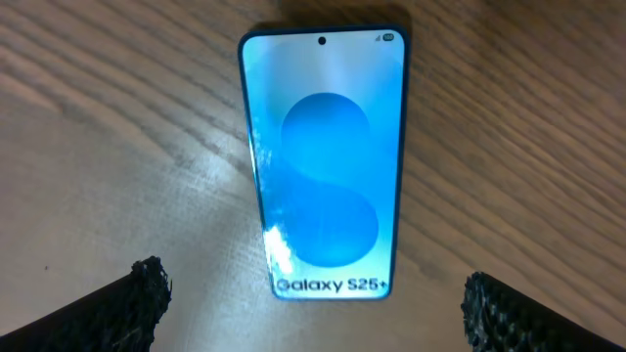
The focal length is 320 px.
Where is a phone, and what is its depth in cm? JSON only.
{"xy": [325, 74], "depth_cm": 14.5}
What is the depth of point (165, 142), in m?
0.169
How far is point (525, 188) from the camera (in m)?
0.179
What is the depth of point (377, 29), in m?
0.138
